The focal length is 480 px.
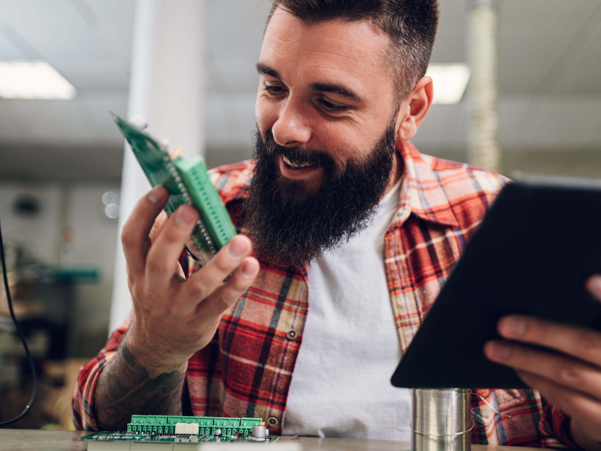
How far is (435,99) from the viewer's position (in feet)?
14.7

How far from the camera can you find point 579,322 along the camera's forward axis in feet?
1.61

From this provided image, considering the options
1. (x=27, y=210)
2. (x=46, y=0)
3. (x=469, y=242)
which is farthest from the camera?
(x=27, y=210)

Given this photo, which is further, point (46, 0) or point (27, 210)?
point (27, 210)

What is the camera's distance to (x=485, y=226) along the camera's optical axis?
1.41 ft

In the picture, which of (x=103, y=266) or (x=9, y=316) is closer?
(x=9, y=316)

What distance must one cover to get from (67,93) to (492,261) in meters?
5.21

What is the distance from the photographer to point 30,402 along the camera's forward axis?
35.0 inches

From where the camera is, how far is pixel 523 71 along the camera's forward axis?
12.9 ft

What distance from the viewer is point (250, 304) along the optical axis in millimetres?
1029

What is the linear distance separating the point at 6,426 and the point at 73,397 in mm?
1877

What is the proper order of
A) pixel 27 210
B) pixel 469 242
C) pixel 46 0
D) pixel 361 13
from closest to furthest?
pixel 469 242
pixel 361 13
pixel 46 0
pixel 27 210

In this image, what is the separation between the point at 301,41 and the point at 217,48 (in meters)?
3.08

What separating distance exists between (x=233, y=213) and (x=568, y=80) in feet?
13.2

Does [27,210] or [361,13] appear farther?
[27,210]

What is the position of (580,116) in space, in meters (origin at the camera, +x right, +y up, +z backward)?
(2.83, 1.10, -4.72)

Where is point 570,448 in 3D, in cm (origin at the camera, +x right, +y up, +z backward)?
(45, -37, -78)

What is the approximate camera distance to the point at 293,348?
3.22 ft

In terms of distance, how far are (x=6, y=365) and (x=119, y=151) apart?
3303 millimetres

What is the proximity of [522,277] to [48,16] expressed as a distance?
12.7 ft

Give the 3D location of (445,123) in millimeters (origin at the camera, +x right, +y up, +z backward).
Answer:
(1548, 1087, -5016)

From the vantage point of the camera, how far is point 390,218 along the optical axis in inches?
45.0

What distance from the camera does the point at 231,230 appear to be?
1.76ft
